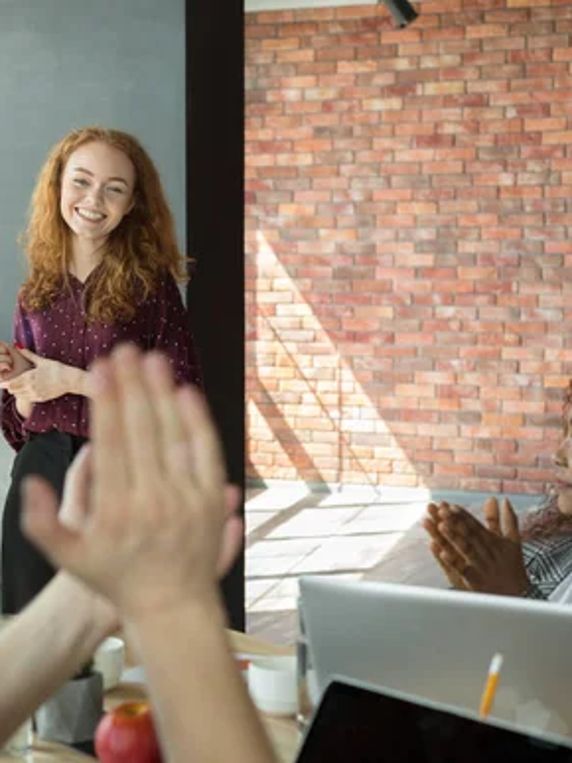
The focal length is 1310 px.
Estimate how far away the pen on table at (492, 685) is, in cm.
123.2
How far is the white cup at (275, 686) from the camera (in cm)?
178.4
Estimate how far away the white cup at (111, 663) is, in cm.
191.2
